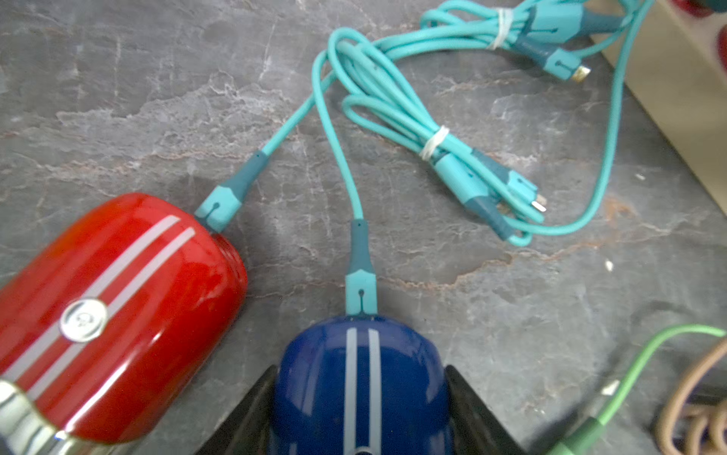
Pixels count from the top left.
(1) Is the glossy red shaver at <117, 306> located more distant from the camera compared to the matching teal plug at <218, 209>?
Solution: no
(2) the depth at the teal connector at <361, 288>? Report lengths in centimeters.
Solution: Roughly 8.8 centimeters.
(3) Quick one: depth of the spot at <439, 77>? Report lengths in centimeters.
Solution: That's 13.1 centimeters.
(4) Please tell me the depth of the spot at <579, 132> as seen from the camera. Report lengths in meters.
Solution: Approximately 0.138 meters.
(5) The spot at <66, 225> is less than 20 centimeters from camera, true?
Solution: yes
